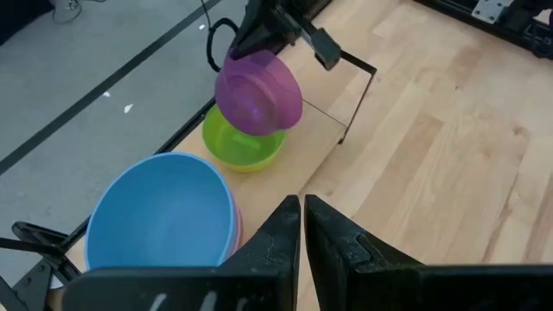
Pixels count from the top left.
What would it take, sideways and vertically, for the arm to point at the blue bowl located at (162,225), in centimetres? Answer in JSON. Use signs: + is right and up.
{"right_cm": -14.6, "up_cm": -12.8}
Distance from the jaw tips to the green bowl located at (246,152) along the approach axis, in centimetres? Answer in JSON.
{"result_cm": 31.4}
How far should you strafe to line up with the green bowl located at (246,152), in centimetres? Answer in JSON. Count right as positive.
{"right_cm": -6.1}
